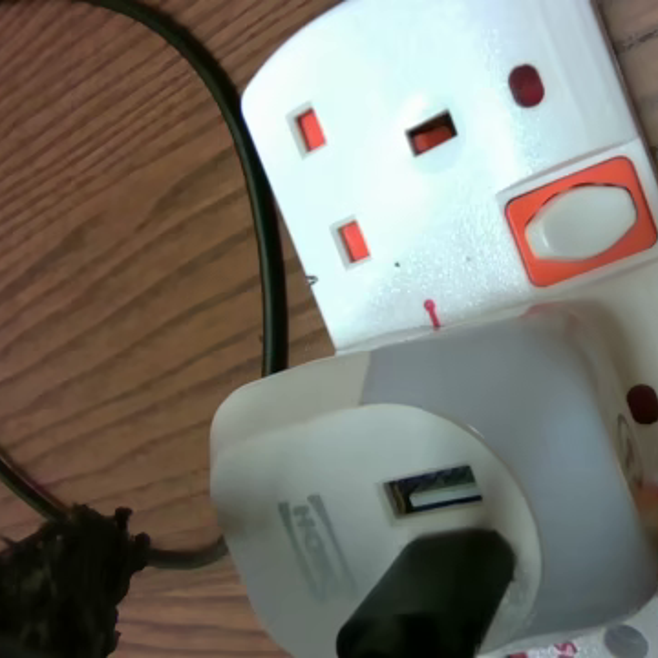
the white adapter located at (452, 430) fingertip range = 3.1 cm.
